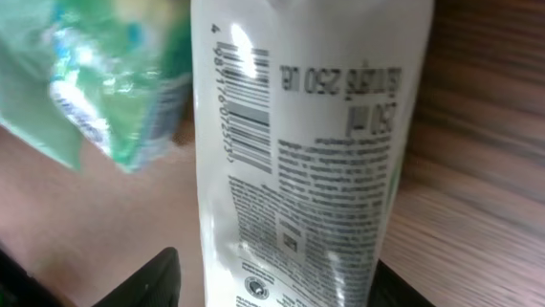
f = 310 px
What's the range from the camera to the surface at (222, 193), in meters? 0.078 meters.
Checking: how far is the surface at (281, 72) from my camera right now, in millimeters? 58 millimeters.
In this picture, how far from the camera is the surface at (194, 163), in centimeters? 14.2 centimeters.
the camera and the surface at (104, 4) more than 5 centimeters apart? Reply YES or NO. YES.
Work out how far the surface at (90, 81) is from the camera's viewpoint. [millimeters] 105 millimeters.
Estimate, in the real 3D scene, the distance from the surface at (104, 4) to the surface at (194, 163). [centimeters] 7.3 centimeters.
